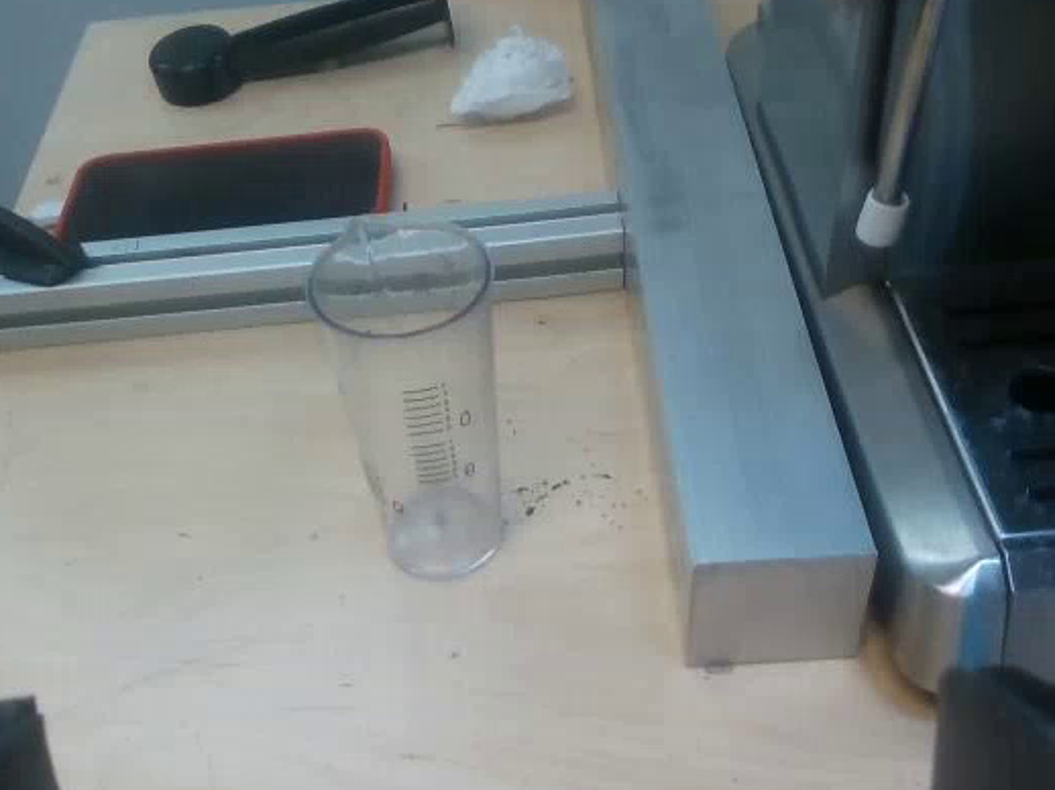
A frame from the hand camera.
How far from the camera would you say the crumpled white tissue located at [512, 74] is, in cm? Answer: about 58.0 cm
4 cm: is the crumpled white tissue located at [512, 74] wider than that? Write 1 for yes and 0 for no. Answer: 1
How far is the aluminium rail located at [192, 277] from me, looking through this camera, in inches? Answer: about 19.4 in
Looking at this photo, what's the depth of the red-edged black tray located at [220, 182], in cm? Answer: about 55.4 cm
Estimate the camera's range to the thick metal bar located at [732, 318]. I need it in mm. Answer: about 408 mm
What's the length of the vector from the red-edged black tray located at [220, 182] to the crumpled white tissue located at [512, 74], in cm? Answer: about 14.5 cm
